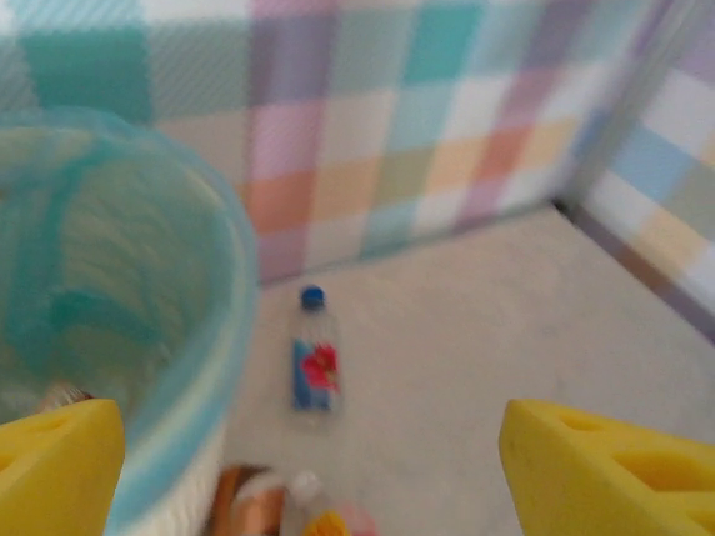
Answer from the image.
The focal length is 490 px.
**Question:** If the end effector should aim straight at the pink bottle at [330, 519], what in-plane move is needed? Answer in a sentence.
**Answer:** That's 18 millimetres to the right and 305 millimetres down.

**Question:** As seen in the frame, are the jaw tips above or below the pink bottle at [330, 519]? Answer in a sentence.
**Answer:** The jaw tips appear above the pink bottle at [330, 519] in the frame.

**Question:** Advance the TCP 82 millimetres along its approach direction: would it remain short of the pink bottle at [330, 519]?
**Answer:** yes

